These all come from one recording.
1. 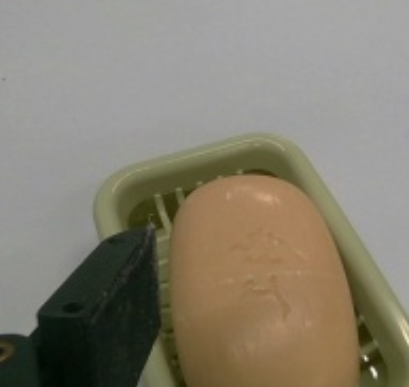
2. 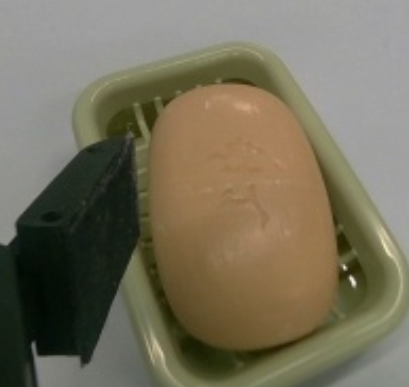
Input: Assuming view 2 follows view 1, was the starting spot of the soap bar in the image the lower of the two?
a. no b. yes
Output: b. yes
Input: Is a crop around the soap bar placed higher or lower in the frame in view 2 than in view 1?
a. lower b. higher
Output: b. higher
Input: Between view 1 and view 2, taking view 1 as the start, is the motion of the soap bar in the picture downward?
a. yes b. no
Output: b. no
